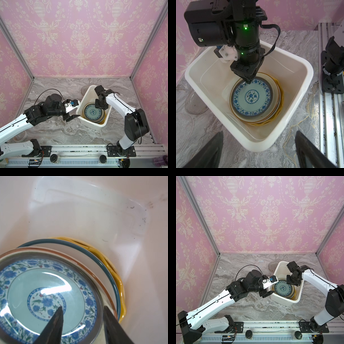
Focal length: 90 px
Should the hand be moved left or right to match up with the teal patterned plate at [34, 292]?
left
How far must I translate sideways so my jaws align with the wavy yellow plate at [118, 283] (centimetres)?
right by 5.1 centimetres
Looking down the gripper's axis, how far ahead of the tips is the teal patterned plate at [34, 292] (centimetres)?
3.1 centimetres
